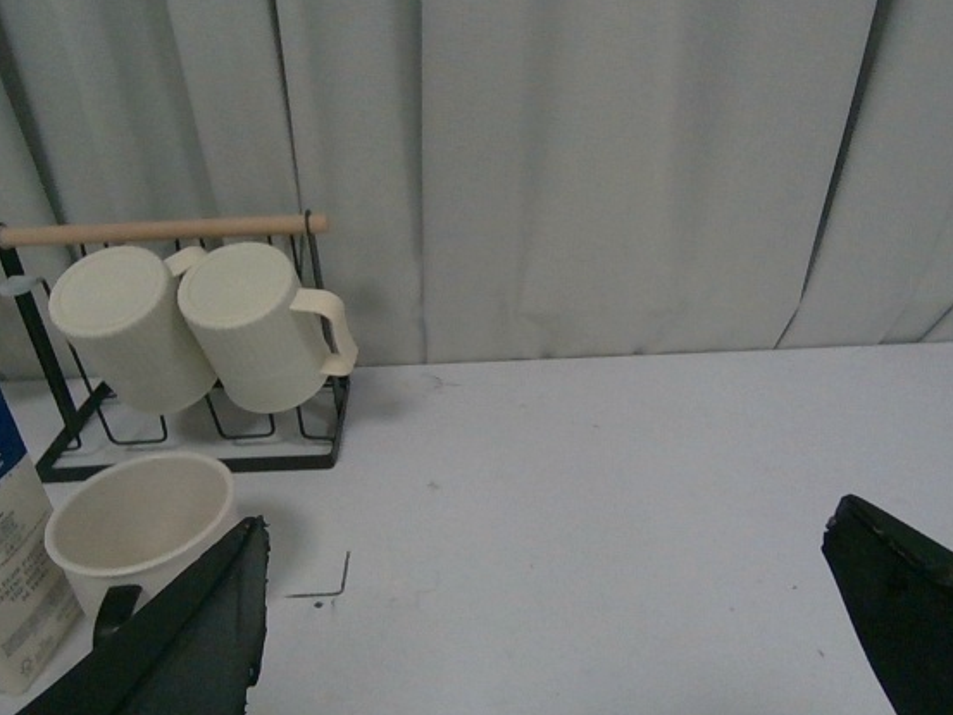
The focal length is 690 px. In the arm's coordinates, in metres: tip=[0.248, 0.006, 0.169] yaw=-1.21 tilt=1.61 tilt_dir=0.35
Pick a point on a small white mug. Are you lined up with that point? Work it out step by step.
Small white mug: pixel (112, 302)
Going straight down, the gripper lands: below the image
Offset right in the image: about -0.229 m
Offset up in the image: about 0.316 m
Image right, in the arm's axes = (cos(yaw), sin(yaw)) = (cos(-1.21), sin(-1.21)) = (0.353, -0.936)
Image up, in the arm's axes = (-sin(yaw), cos(yaw)) = (0.936, 0.353)
Move = offset right * image right + offset up * image up = -0.229 * (0.353, -0.936) + 0.316 * (0.936, 0.353) = (0.215, 0.326) m
New position = tip + move = (0.248, 0.006) + (0.215, 0.326) = (0.463, 0.332) m
Length of the move = sqrt(0.215^2 + 0.326^2) = 0.391 m
Lined up (within 0.02 m)? 0.391 >= 0.02, so no
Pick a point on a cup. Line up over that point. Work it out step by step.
Cup: pixel (250, 316)
Going straight down, the gripper lands: below the image
Offset right in the image: about -0.141 m
Offset up in the image: about 0.307 m
Image right, in the arm's axes = (cos(yaw), sin(yaw)) = (cos(-1.21), sin(-1.21)) = (0.353, -0.936)
Image up, in the arm's axes = (-sin(yaw), cos(yaw)) = (0.936, 0.353)
Move = offset right * image right + offset up * image up = -0.141 * (0.353, -0.936) + 0.307 * (0.936, 0.353) = (0.238, 0.240) m
New position = tip + move = (0.248, 0.006) + (0.238, 0.240) = (0.486, 0.246) m
Length of the move = sqrt(0.238^2 + 0.240^2) = 0.338 m
Lined up to begin with (within 0.02 m)? 0.338 >= 0.02, so no
